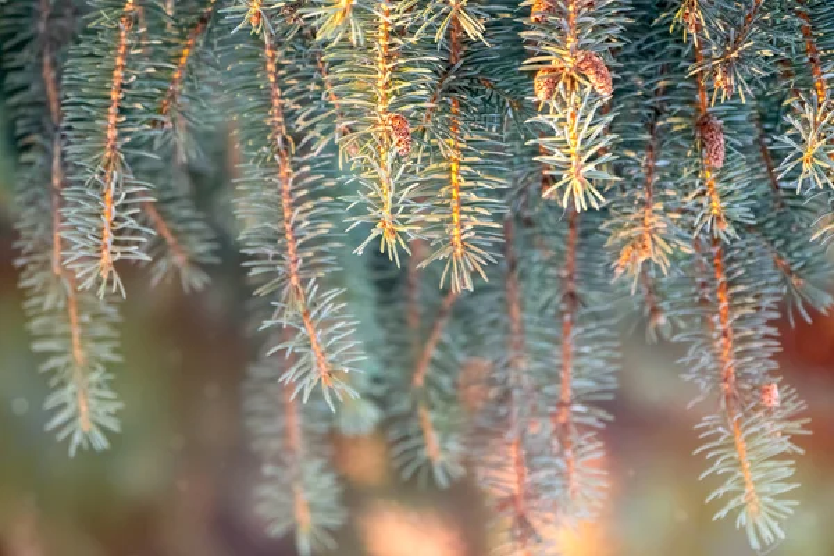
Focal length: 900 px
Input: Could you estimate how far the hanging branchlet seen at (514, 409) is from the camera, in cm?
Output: ~59.0 cm
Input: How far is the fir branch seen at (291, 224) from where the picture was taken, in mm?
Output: ~474 mm
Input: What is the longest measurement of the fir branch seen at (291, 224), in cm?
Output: ~21.2 cm
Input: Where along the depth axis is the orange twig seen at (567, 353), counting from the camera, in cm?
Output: ~57.0 cm
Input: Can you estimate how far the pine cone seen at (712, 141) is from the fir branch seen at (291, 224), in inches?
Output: ~8.5 in
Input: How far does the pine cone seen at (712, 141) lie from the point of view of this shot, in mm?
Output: ~446 mm
